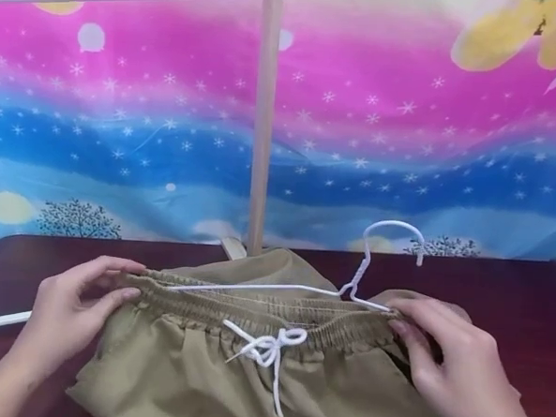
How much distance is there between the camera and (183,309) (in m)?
0.46

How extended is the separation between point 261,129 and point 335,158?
143 mm

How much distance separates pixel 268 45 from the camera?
1.472 feet

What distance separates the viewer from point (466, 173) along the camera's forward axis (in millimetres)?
673

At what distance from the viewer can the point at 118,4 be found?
19.81 inches

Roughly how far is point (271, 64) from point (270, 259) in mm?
300

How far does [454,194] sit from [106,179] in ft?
1.75

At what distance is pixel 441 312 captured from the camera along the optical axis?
1.322 feet

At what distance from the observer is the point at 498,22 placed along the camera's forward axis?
0.48 m

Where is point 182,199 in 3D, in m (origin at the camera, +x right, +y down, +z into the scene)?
(-0.152, -0.016, 0.690)

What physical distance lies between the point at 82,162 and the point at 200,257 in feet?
0.93

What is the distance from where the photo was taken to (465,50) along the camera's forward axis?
0.50 m

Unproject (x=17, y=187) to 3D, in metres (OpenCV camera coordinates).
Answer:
(-0.418, -0.035, 0.657)

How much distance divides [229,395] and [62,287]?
0.20 metres

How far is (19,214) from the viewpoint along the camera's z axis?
0.69m

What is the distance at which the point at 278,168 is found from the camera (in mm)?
637

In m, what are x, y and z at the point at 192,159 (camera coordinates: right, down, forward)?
(-0.131, -0.085, 0.663)

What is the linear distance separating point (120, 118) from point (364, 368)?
1.463 ft
